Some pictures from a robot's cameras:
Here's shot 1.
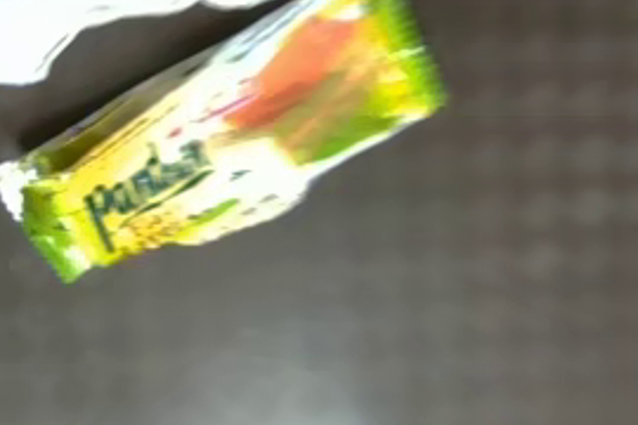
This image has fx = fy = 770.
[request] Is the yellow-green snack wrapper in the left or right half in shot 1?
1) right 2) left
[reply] 2) left
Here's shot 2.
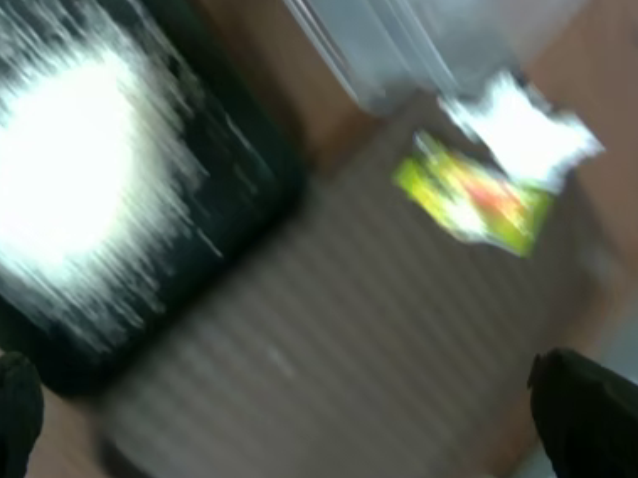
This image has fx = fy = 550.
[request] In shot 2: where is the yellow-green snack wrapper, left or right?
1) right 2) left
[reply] 1) right
